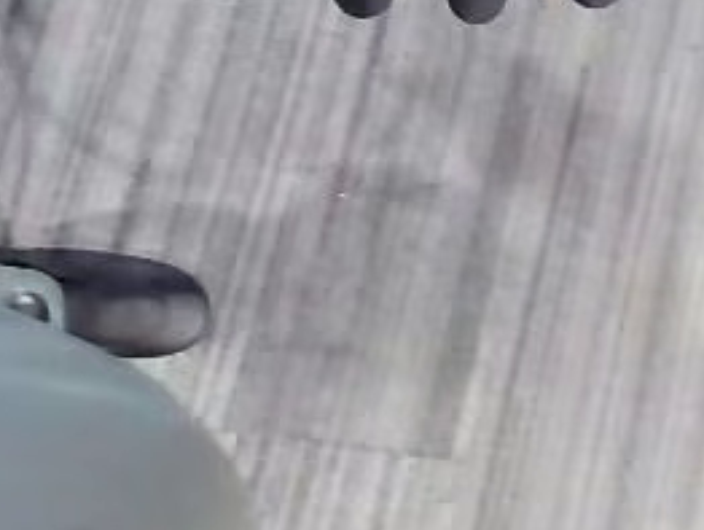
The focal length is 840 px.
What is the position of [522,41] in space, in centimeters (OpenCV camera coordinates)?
(14.4, -19.0, 69.0)

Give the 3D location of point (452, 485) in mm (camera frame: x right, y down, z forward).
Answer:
(84, 178, 709)

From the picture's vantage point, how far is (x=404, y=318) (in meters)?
0.686

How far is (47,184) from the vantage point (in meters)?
0.632

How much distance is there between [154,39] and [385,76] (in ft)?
0.583

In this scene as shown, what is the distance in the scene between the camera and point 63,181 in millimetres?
635

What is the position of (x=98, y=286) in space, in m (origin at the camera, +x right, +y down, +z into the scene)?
(-0.176, 0.012, 0.629)

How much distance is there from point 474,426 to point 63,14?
0.449m

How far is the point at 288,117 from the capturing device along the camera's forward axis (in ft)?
2.170

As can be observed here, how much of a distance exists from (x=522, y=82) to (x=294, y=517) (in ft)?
1.289

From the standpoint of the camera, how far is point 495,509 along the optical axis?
71.9 centimetres

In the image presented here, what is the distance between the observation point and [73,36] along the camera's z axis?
0.633 m

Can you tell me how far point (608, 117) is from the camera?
708 millimetres

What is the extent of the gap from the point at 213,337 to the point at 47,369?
1.238 ft

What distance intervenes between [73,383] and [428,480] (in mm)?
465

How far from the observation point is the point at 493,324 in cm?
70.2

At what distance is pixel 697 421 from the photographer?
0.753 meters

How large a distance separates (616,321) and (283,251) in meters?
0.298
